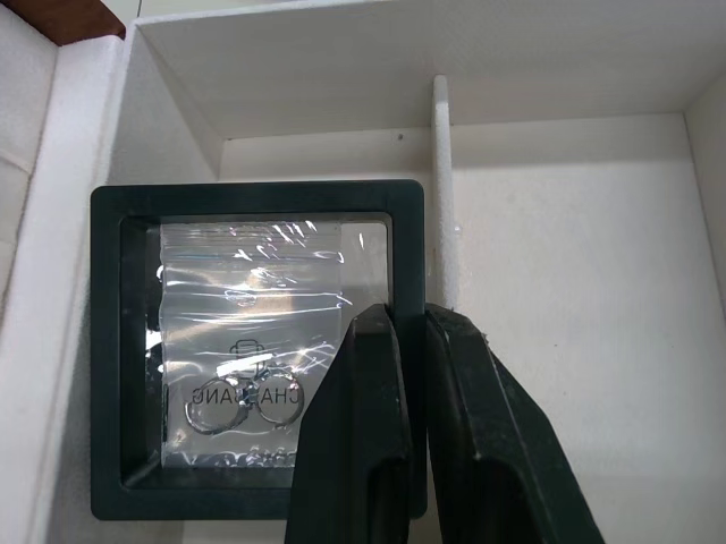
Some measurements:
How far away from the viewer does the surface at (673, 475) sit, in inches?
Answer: 4.5 in
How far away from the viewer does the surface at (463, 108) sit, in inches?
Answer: 5.5 in
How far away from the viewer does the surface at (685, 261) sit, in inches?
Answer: 5.0 in
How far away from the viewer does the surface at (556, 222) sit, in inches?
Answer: 5.4 in
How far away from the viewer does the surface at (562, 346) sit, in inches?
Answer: 5.0 in
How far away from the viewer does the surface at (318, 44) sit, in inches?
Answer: 4.6 in
